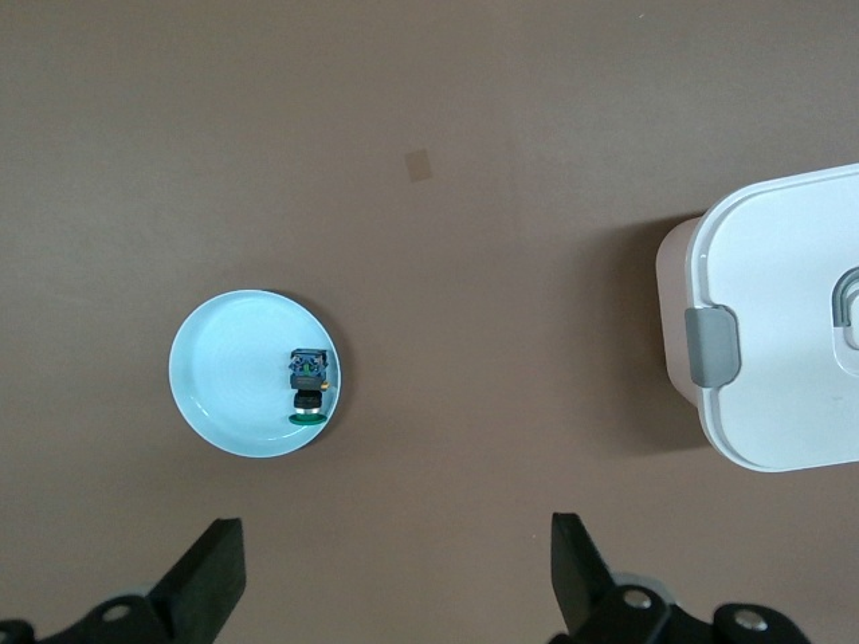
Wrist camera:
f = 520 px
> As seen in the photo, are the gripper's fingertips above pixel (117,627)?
Yes.
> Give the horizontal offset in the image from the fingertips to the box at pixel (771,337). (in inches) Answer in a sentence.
Relative to the jaws, the side-to-side position of the box at pixel (771,337) is 10.6 inches to the right.
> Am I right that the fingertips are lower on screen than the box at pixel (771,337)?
Yes.
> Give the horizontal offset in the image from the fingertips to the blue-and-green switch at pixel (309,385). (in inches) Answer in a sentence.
Relative to the jaws, the side-to-side position of the blue-and-green switch at pixel (309,385) is 4.7 inches to the left.
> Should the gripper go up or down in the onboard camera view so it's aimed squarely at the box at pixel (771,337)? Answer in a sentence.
For the jaws to point directly at the box at pixel (771,337), the camera frame direction is up.
